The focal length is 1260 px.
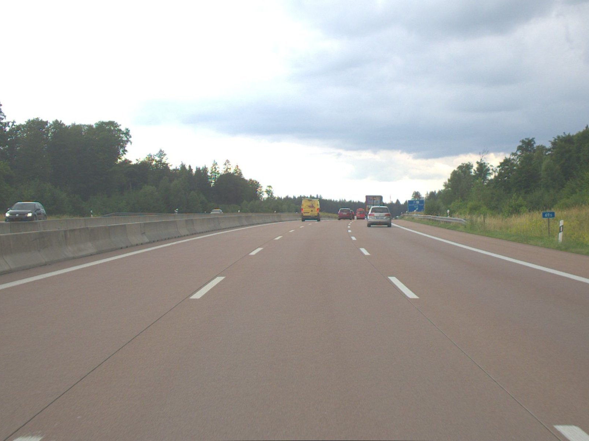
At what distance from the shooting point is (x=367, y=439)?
819 centimetres

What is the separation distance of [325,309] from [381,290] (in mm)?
4338

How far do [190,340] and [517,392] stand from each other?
469cm

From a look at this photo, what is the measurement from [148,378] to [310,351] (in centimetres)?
246

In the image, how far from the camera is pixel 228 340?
13942 millimetres

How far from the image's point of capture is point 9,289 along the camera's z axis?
21832mm

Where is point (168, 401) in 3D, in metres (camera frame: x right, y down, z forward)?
(-0.96, 1.37, 9.66)

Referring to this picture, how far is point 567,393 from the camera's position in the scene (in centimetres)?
1017

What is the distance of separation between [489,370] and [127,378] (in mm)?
3306

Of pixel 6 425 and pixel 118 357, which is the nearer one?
pixel 6 425

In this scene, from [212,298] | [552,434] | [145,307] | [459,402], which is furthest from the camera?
[212,298]

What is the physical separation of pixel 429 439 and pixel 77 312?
10095mm

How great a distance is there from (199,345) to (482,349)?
2978 mm

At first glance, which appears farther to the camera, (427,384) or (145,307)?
(145,307)

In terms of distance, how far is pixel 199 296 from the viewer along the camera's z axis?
20.0m

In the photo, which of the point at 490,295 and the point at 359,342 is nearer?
the point at 359,342

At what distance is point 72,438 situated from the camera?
8073 millimetres

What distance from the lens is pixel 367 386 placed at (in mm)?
10516

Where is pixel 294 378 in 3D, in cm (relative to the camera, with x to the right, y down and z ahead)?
(0, 137, 1100)

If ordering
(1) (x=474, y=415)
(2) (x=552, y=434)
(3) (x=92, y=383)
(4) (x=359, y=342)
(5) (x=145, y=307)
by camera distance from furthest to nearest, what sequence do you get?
(5) (x=145, y=307)
(4) (x=359, y=342)
(3) (x=92, y=383)
(1) (x=474, y=415)
(2) (x=552, y=434)

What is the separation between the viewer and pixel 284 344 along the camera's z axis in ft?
44.4

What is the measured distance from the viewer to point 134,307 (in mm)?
18235

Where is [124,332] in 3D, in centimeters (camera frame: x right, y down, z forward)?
(-197, 129, 1467)
